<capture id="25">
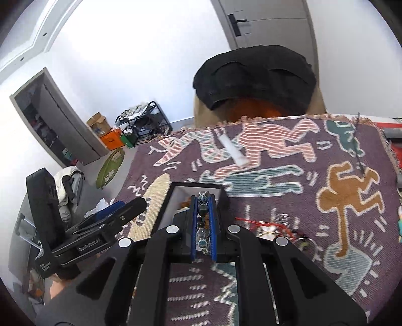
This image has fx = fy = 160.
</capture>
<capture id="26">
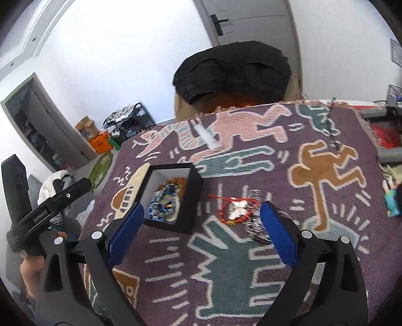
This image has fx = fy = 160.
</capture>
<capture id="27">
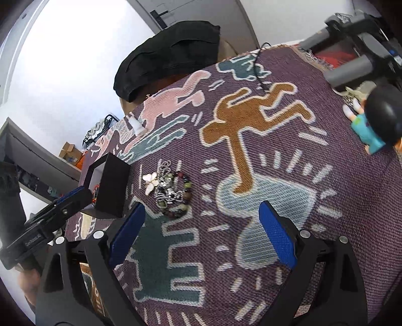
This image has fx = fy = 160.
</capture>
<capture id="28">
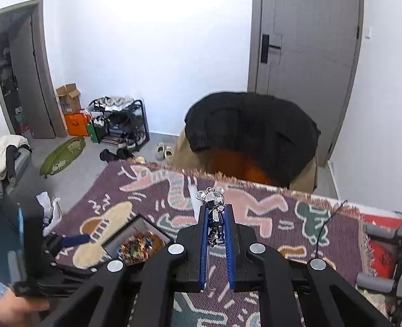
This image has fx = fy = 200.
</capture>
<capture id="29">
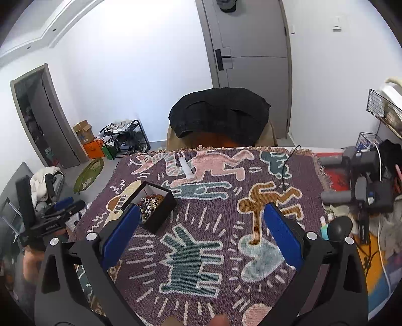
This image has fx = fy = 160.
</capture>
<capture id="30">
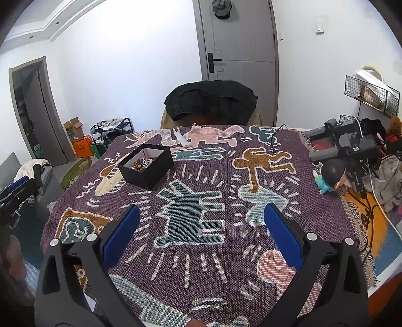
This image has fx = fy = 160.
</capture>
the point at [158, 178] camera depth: 15.3 inches.
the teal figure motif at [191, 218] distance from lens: 11.4 inches.
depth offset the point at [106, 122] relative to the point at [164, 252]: 61.5 inches.
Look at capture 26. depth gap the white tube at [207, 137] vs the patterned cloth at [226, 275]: 8.1 inches.
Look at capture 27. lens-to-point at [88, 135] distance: 64.2 inches.
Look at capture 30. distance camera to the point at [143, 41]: 51.3 inches.
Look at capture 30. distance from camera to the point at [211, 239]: 9.8 inches.
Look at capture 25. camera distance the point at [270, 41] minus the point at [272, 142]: 26.0 inches.
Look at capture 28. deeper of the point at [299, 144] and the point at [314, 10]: The point at [314, 10].
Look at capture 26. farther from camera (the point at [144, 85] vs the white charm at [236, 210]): The point at [144, 85].
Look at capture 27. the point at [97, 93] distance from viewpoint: 55.2 inches.
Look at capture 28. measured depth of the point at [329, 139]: 60.9 inches.
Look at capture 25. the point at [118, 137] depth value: 87.5 inches.
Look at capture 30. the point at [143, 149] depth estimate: 17.7 inches.
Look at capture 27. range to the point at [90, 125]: 67.5 inches.
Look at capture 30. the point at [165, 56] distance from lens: 56.1 inches.
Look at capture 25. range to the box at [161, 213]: 10.4 inches.
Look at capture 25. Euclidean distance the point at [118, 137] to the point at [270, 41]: 96.5 inches.
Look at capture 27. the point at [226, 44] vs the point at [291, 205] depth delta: 11.9 inches.
